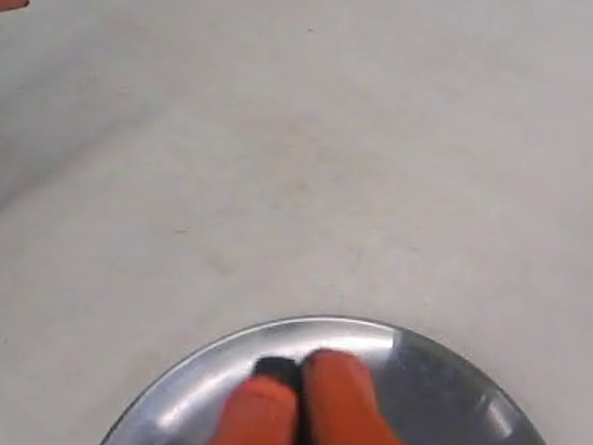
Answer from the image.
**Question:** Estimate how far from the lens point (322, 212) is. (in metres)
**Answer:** approx. 0.553 metres

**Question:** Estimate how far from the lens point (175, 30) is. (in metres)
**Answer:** approx. 0.717 metres

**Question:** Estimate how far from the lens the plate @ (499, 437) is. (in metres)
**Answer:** approx. 0.424 metres

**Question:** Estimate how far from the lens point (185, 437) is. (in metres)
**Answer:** approx. 0.446 metres

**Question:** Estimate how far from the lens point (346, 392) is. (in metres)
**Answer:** approx. 0.101 metres

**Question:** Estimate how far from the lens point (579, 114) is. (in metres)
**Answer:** approx. 0.590 metres

